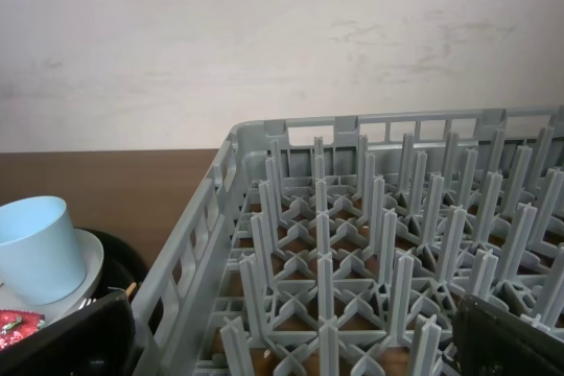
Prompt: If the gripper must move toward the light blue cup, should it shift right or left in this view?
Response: Left

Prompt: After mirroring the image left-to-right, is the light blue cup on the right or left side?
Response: Right

